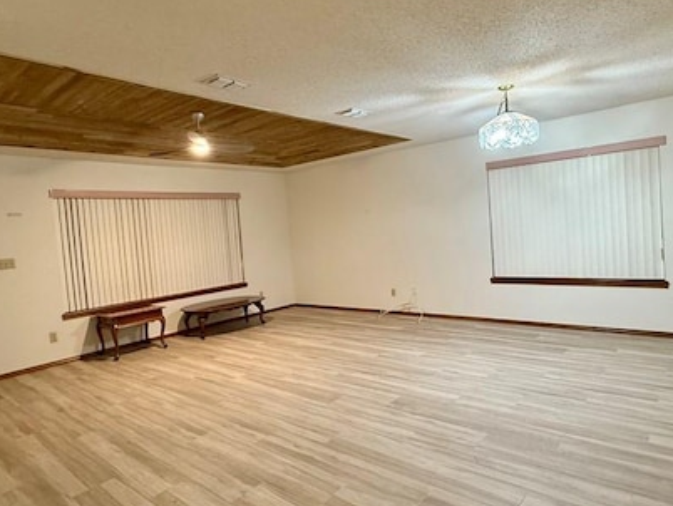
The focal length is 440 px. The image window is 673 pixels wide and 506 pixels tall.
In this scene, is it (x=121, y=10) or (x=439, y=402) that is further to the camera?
(x=439, y=402)

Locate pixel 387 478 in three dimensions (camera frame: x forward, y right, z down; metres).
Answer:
(2.38, 0.28, 1.22)

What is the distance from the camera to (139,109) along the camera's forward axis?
3473mm

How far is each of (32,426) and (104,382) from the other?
3.14 ft

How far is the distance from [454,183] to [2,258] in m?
5.39

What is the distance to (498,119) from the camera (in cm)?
334

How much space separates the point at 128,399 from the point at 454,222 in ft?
14.2

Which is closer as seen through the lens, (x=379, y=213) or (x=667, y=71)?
(x=667, y=71)

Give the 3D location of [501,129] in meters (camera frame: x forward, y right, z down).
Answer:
(3.32, 1.26, -0.94)

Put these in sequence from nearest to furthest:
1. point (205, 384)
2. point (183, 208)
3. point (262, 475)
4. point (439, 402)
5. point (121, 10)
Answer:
point (121, 10) < point (262, 475) < point (439, 402) < point (205, 384) < point (183, 208)

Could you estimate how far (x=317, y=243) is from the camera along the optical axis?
7.60m

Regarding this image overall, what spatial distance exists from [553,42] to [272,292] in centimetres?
595

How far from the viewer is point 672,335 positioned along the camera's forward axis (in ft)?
14.5

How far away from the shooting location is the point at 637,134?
4.43 m

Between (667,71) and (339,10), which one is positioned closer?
(339,10)

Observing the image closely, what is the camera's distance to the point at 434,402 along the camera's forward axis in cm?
330

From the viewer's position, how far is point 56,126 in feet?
12.3

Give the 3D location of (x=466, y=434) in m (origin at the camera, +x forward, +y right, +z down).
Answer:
(2.78, 0.82, 1.15)

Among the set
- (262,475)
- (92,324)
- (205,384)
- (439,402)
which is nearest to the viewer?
(262,475)

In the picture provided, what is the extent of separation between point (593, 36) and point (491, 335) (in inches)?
133

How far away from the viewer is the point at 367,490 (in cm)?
228

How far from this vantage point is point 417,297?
250 inches

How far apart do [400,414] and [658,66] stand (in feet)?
10.5
